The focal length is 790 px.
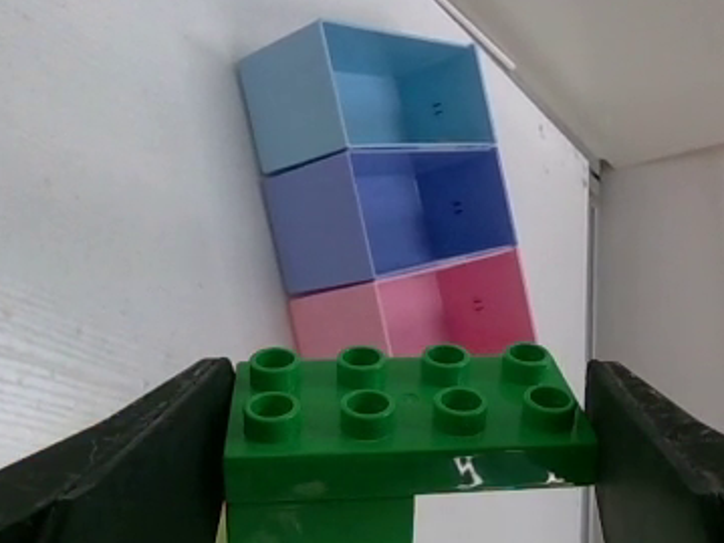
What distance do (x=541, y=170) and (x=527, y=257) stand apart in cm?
10.6

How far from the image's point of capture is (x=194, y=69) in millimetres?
465

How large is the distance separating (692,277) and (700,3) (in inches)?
11.59

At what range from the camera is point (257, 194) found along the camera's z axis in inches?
19.12

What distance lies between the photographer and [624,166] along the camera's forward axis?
3.087 ft

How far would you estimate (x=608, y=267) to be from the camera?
905 mm

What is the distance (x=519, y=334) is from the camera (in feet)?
1.873

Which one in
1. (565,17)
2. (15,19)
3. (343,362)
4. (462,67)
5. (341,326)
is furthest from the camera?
(565,17)

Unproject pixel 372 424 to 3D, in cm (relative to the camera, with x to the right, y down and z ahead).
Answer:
(0.2, 2.5, 12.8)

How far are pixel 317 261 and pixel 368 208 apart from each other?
0.105 m

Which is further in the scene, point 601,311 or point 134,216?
point 601,311

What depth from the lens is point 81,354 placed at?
1.260 feet

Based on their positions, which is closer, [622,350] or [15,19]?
[15,19]

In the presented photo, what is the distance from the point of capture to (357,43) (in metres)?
0.500

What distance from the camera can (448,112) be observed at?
0.582 m

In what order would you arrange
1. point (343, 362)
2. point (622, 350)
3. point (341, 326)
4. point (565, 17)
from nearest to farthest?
point (343, 362) → point (341, 326) → point (565, 17) → point (622, 350)

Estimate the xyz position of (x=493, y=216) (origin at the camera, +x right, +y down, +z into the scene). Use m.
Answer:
(0.096, -0.040, 0.572)

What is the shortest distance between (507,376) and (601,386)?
0.080 ft

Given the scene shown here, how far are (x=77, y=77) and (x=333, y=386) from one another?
31.7 centimetres

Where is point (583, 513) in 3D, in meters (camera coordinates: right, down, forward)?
(0.214, 0.233, 0.737)

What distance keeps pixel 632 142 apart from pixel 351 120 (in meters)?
0.465

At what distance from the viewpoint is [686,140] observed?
872mm

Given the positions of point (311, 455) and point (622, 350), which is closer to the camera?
point (311, 455)
